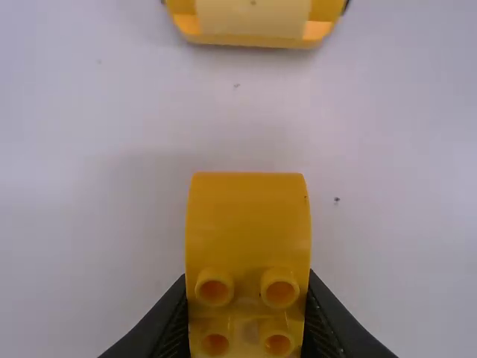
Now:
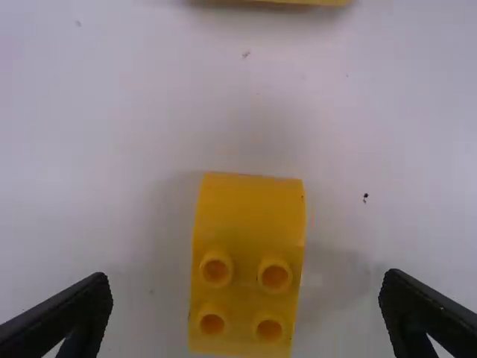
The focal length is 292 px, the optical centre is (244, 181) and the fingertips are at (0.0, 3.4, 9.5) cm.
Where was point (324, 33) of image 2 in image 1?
[301, 69]
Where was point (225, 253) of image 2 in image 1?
[223, 271]
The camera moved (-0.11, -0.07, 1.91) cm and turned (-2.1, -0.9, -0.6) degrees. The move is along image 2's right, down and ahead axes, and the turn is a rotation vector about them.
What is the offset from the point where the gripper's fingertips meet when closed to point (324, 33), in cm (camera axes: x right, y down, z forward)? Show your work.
Match in image 1: (301, 69)
Lens distortion: small
Without the rotation = (301, 69) rotated by (2.1, 0.9, 0.6) degrees = (308, 57)
Shift in y = 57 − 33 = 24 px
Pixels from centre = 57 − 181 = -124 px
Depth = (focal length × move down − pixels from centre × move ahead) ÷ shift = (292 × (-0.07) − (-124) × 1.91) ÷ 24 = (-20.44 − (-236.84)) ÷ 24 = 216.4 ÷ 24 = 9.0 cm
Right of the camera = (x − centre x) × depth ÷ focal length = (324 − 244) × 9.0 ÷ 292 = 2.5 cm
Down from the camera = (y − centre y) × depth ÷ focal length = (33 − 181) × 9.0 ÷ 292 = -4.6 cm
Offset = (right, down, depth) − fingertips = (2.5, -4.6, 9.0) − (0.0, 3.4, 9.5) = (2.5, -8.0, -0.5) cm
Would the fingertips close on that exact spot? no
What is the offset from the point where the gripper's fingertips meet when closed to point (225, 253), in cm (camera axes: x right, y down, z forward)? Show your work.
Match in image 1: (223, 271)
Lens distortion: small
Without the rotation = (223, 271) rotated by (2.1, 0.9, 0.6) degrees = (227, 259)
Shift in y = 259 − 253 = 6 px, too small to triangulate
Depth by eye ≈ 7.9 cm
Right of the camera = (x − centre x) × depth ÷ focal length = (225 − 244) × 7.9 ÷ 292 = -0.5 cm
Down from the camera = (y − centre y) × depth ÷ focal length = (253 − 181) × 7.9 ÷ 292 = 1.9 cm
Offset = (right, down, depth) − fingertips = (-0.5, 1.9, 7.9) − (0.0, 3.4, 9.5) = (-0.5, -1.5, -1.6) cm
Would the fingertips close on that exact spot? no
